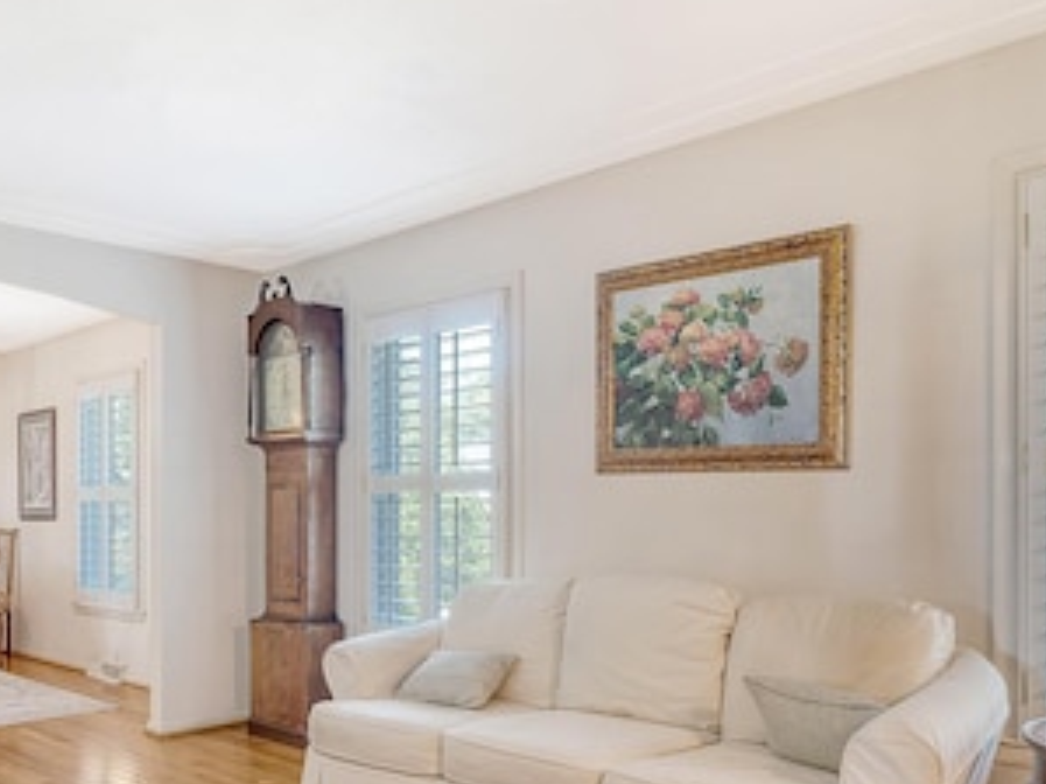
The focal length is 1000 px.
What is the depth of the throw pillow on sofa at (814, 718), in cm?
273.2
